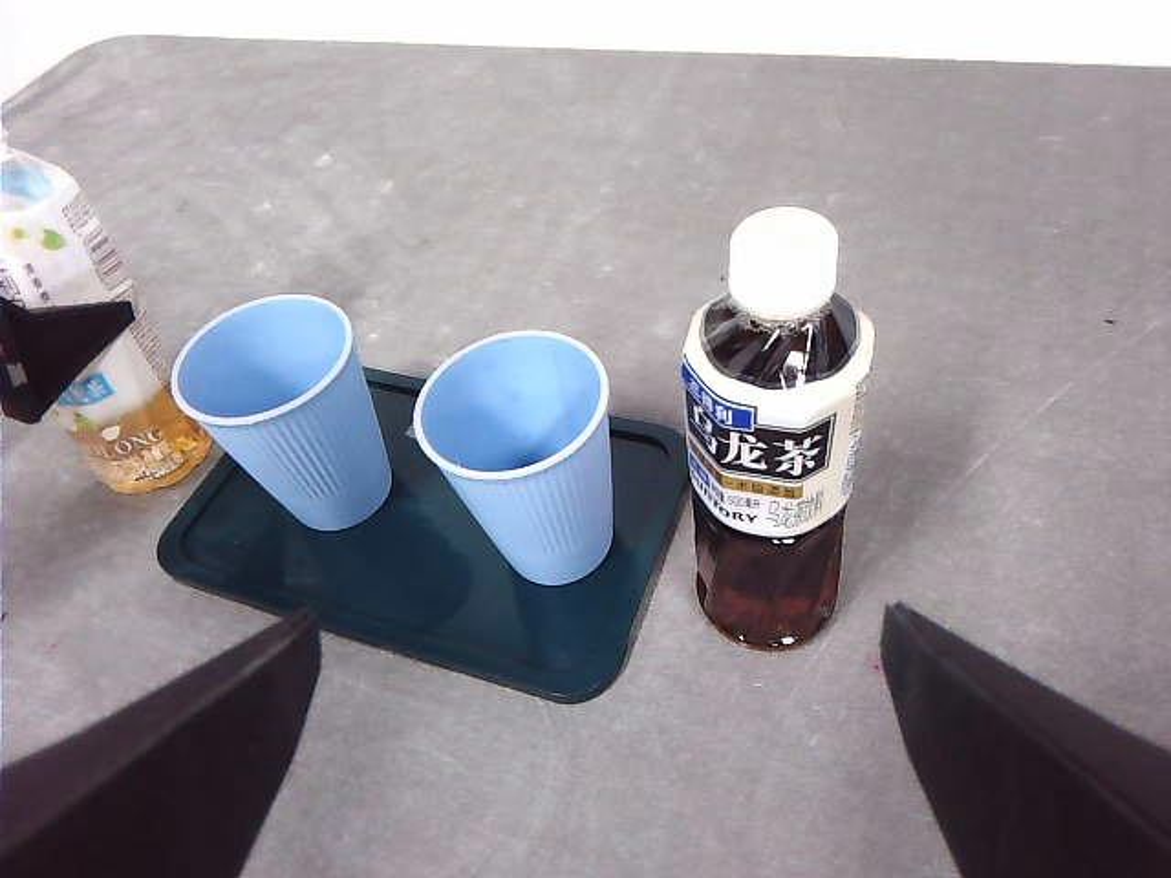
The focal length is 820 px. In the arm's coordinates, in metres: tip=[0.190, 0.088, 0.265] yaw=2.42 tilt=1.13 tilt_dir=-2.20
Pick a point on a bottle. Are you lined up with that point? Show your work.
Bottle: pixel (778, 352)
Spot straight below the gripper: below the image
Gap right in the image ≈ 0.040 m
Gap up in the image ≈ 0.124 m
Image right, in the arm's axes = (cos(yaw), sin(yaw)) = (cos(2.42), sin(2.42)) = (-0.751, 0.661)
Image up, in the arm's axes = (-sin(yaw), cos(yaw)) = (-0.661, -0.751)
Move = gap right × image right + gap up × image up = 0.040 × (-0.751, 0.661) + 0.124 × (-0.661, -0.751) = (-0.112, -0.067) m
Goal = tip + move = (0.190, 0.088) + (-0.112, -0.067) = (0.078, 0.021) m
Distance to move = √((-0.112)² + (-0.067)²) = 0.131 m
Lined up (within 0.02 m)? 0.131 ≥ 0.02, so no
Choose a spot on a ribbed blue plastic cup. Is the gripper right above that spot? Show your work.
Ribbed blue plastic cup: pixel (269, 375)
Spot straight below the gripper: below the image
Gap right in the image ≈ -0.199 m
Gap up in the image ≈ 0.244 m
Image right, in the arm's axes = (cos(yaw), sin(yaw)) = (cos(2.42), sin(2.42)) = (-0.751, 0.661)
Image up, in the arm's axes = (-sin(yaw), cos(yaw)) = (-0.661, -0.751)
Move = gap right × image right + gap up × image up = -0.199 × (-0.751, 0.661) + 0.244 × (-0.661, -0.751) = (-0.012, -0.315) m
Goal = tip + move = (0.190, 0.088) + (-0.012, -0.315) = (0.178, -0.227) m
Distance to move = √((-0.012)² + (-0.315)²) = 0.315 m
Lined up (within 0.02 m)? 0.315 ≥ 0.02, so no
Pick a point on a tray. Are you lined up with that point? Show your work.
Tray: pixel (412, 584)
Spot straight below the gripper: below the image
Gap right in the image ≈ -0.140 m
Gap up in the image ≈ 0.167 m
Image right, in the arm's axes = (cos(yaw), sin(yaw)) = (cos(2.42), sin(2.42)) = (-0.751, 0.661)
Image up, in the arm's axes = (-sin(yaw), cos(yaw)) = (-0.661, -0.751)
Move = gap right × image right + gap up × image up = -0.140 × (-0.751, 0.661) + 0.167 × (-0.661, -0.751) = (-0.005, -0.218) m
Goal = tip + move = (0.190, 0.088) + (-0.005, -0.218) = (0.185, -0.130) m
Distance to move = √((-0.005)² + (-0.218)²) = 0.218 m
Lined up (within 0.02 m)? 0.218 ≥ 0.02, so no
